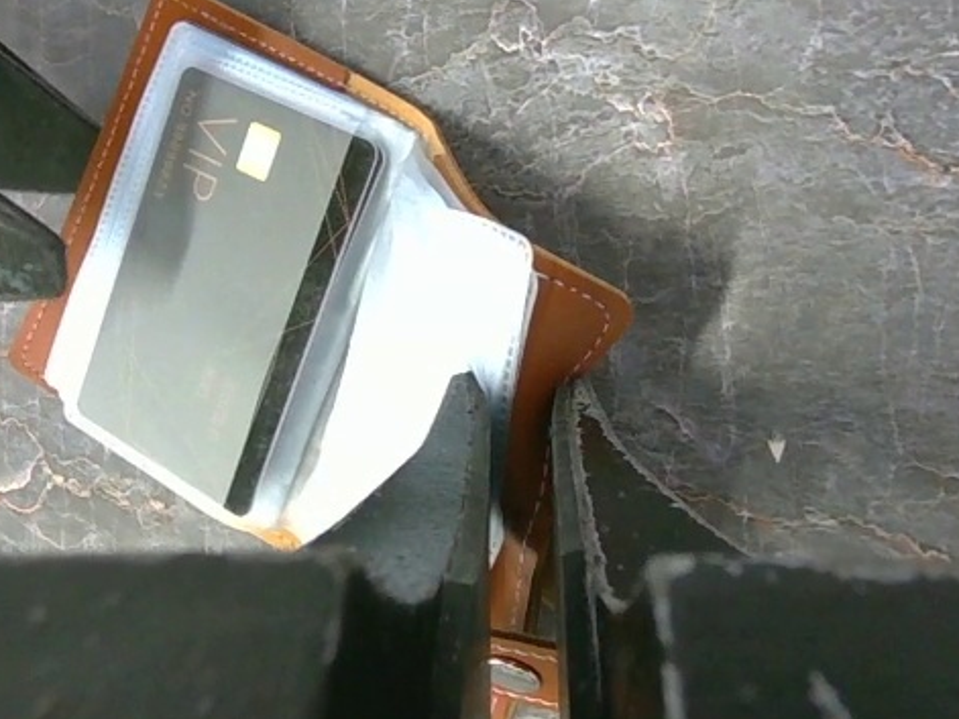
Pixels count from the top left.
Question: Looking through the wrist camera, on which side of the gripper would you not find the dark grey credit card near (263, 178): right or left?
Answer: right

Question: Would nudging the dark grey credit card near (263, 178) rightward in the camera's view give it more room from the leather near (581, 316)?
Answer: no

